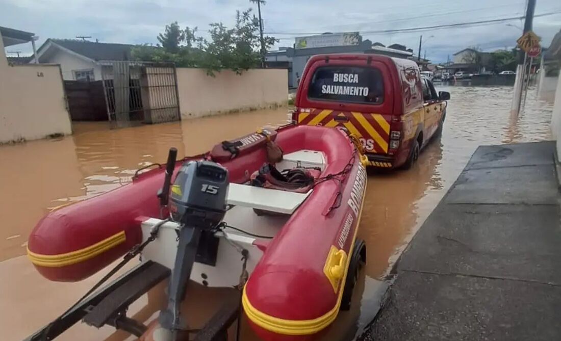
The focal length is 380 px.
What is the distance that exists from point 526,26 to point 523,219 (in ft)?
45.4

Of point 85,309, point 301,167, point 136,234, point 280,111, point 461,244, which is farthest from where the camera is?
point 280,111

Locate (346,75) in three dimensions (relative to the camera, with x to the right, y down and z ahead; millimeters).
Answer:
(981, -1408, 5672)

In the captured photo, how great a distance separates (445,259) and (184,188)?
227 centimetres

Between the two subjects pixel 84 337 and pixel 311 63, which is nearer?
pixel 84 337

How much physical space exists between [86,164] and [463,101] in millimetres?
17863

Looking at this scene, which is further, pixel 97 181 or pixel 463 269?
pixel 97 181

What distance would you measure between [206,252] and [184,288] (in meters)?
0.33

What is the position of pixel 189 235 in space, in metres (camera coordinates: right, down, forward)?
(-0.50, 0.36, 2.09)

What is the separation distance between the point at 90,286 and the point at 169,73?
11611 millimetres

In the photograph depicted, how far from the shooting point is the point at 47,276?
235cm

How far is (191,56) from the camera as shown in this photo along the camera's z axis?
51.1 ft

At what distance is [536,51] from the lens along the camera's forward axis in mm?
12625

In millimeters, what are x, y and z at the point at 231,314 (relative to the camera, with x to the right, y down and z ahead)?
(-264, 781, 2074)

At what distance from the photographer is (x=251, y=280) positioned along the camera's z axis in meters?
1.86

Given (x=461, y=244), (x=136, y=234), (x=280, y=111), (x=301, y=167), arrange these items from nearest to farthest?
(x=136, y=234), (x=461, y=244), (x=301, y=167), (x=280, y=111)

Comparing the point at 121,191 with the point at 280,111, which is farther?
the point at 280,111

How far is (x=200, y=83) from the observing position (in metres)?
14.8

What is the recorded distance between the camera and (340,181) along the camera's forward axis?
9.78ft

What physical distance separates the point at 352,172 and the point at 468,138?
695cm

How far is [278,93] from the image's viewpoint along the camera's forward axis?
19016 mm

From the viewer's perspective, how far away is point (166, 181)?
2195 millimetres

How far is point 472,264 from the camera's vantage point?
120 inches
